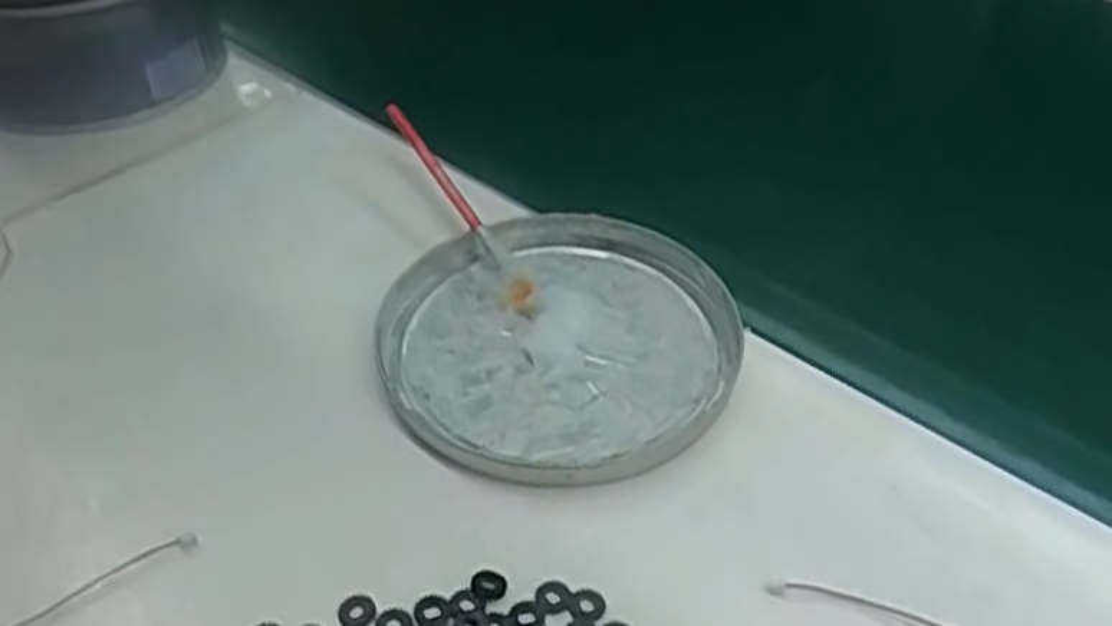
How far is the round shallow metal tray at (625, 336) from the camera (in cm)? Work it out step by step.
Endpoints: (376, 350), (743, 350)
Real size ≈ 13.5 cm
Size in the image = 743 − 376 = 367 px
Focal length ≈ 1010 px
Depth = focal length × real size / size in the image = 1010 × 13.5 / 367 = 37.2 cm
